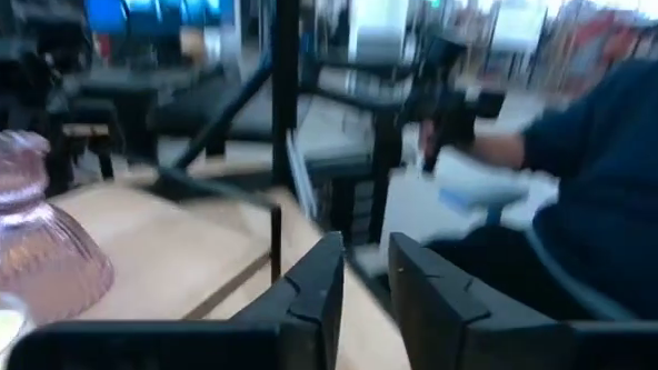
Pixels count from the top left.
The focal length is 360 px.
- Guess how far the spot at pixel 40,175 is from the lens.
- 0.184 metres
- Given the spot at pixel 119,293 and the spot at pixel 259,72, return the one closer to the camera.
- The spot at pixel 119,293
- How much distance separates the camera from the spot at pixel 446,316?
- 0.064 metres
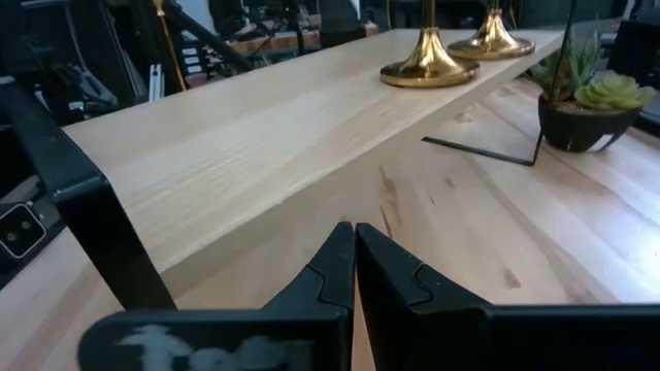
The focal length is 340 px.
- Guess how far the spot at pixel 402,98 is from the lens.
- 0.201 metres
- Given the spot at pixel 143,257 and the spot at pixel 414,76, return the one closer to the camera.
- The spot at pixel 143,257
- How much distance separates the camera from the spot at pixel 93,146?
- 0.190 metres
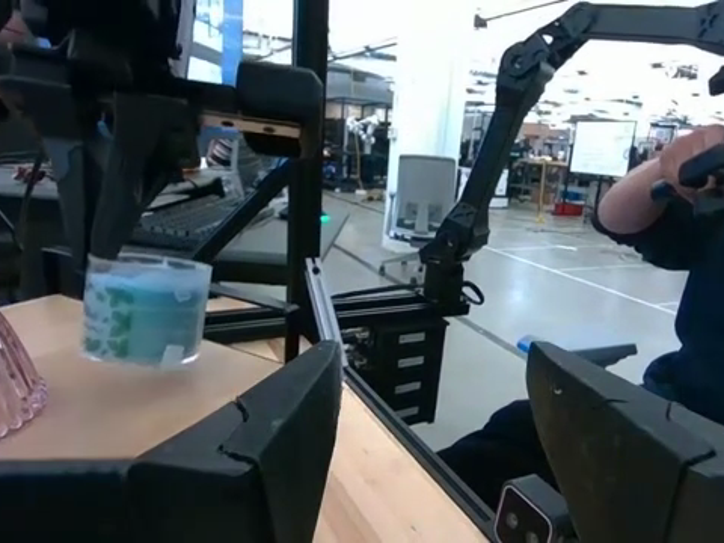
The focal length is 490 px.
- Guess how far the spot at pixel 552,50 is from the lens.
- 0.572 metres
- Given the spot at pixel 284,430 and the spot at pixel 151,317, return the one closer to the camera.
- The spot at pixel 284,430
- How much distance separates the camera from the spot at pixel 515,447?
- 0.713 metres
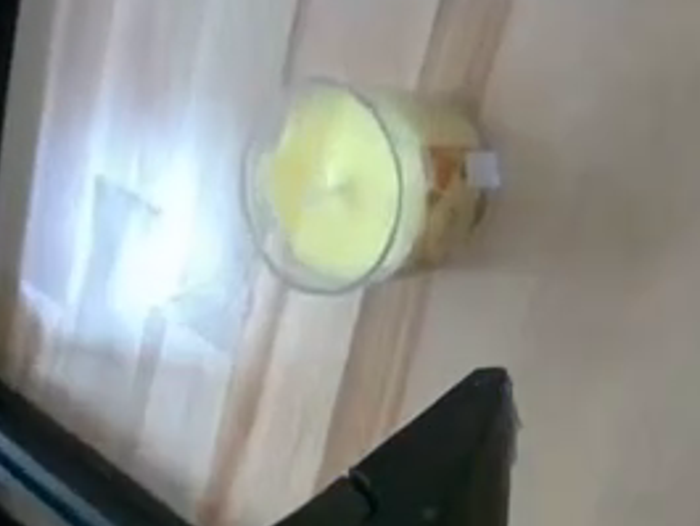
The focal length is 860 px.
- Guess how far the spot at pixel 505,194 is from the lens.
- 0.225 metres
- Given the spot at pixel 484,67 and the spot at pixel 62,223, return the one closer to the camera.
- The spot at pixel 484,67
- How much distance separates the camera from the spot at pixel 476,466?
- 0.080 metres
